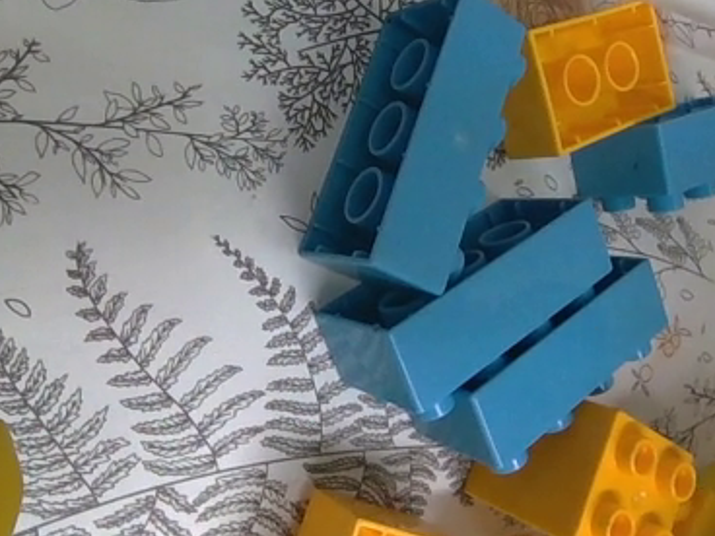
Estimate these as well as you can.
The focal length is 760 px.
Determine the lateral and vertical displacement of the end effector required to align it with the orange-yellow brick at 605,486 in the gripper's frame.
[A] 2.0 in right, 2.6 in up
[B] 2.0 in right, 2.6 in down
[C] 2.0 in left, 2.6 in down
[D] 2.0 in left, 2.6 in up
[B] 2.0 in right, 2.6 in down

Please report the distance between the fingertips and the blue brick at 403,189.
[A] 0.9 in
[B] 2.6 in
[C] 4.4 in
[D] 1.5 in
[B] 2.6 in

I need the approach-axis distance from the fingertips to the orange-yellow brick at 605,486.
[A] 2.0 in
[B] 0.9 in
[A] 2.0 in

